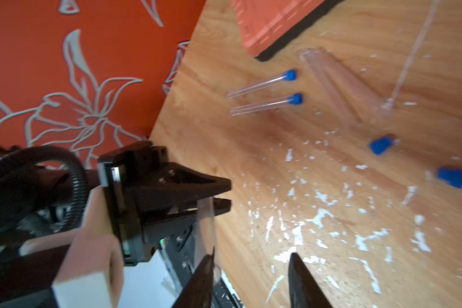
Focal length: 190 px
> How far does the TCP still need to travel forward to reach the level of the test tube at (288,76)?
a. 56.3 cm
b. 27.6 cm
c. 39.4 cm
b.
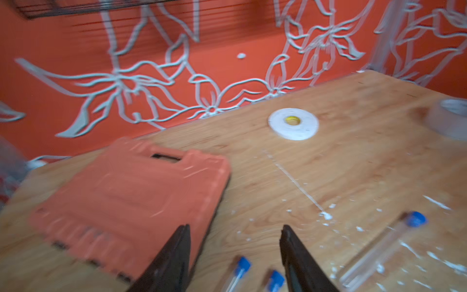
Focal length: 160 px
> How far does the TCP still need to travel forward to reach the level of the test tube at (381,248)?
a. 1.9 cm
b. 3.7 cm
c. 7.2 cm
c.
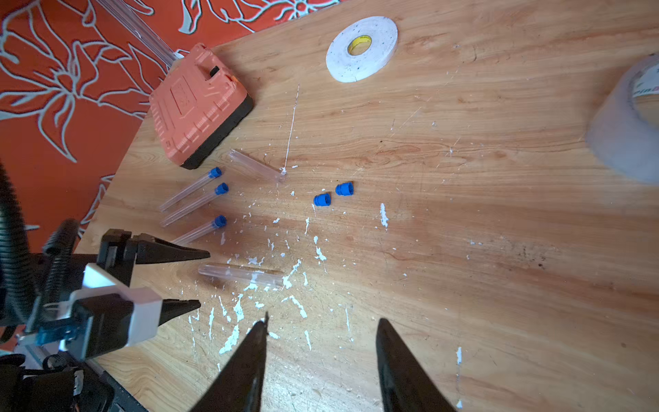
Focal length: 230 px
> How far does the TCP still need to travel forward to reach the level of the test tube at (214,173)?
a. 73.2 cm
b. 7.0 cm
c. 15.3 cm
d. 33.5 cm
d.
